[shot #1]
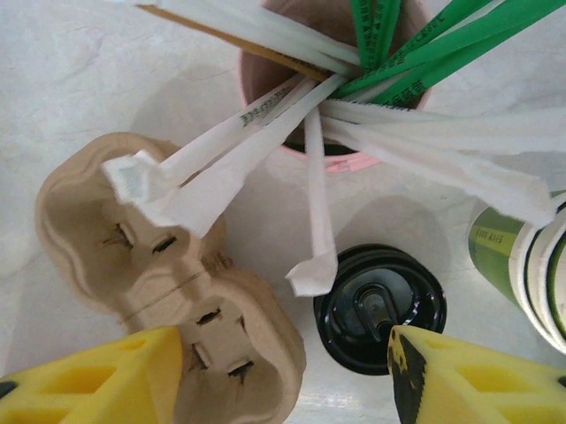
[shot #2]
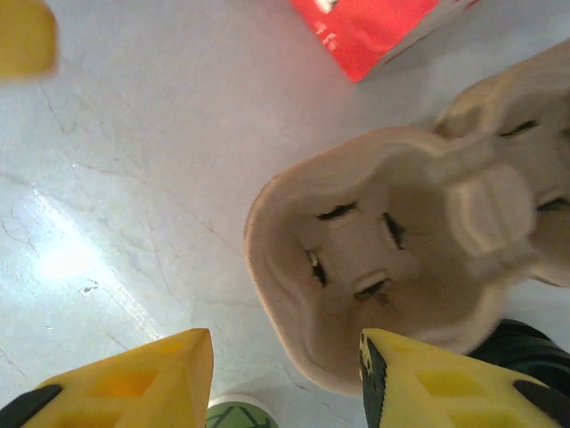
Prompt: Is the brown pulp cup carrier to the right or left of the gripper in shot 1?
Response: left

